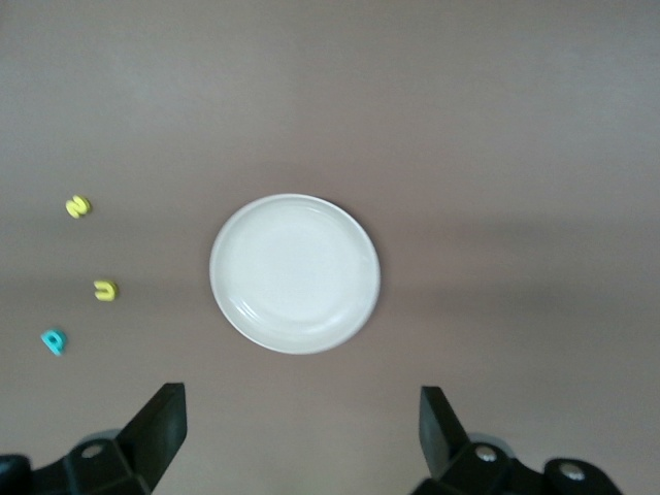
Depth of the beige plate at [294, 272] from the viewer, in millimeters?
488 millimeters
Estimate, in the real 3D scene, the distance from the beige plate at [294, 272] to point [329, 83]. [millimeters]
221 millimeters
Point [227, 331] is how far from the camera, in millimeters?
520 millimeters
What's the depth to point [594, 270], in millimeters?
475 millimeters
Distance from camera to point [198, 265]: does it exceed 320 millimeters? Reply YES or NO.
YES
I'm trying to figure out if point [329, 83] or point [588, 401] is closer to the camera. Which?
Point [329, 83]
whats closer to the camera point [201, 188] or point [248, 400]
Point [201, 188]
